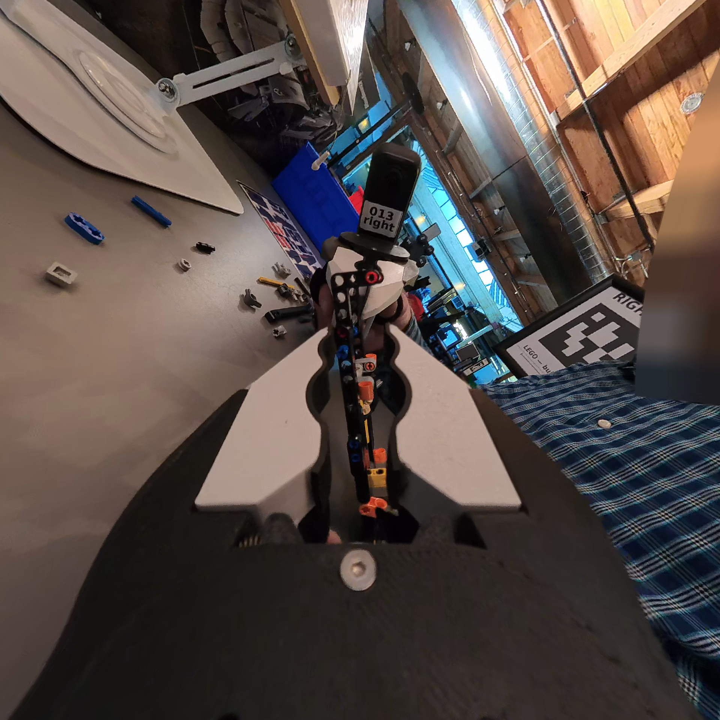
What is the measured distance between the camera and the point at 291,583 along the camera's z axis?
48mm

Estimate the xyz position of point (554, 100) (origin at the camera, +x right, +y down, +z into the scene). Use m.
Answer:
(2.183, -2.921, 3.397)

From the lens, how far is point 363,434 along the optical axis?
14.9cm

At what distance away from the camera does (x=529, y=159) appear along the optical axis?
144.02 inches

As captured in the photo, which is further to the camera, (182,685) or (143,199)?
(143,199)

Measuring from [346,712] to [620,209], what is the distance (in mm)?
4609

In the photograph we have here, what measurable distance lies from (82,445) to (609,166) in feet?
15.901

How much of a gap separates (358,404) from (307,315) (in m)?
0.231

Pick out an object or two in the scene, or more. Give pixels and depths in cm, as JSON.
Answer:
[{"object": "marker board", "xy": [576, 339], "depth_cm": 67.4}, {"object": "assembly", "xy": [352, 393], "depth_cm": 14.5}]

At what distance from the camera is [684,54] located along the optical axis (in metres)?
2.319

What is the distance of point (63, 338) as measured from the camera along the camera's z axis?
0.117m

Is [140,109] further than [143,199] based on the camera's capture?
Yes

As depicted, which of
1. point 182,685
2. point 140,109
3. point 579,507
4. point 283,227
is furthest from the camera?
point 283,227

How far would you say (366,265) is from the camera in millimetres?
270

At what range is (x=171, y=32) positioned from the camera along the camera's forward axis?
34.9cm

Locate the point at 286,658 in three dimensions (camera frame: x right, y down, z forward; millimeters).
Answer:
(-10, 40, 40)

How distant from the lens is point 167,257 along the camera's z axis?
197 millimetres

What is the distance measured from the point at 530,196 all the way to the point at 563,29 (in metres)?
1.471
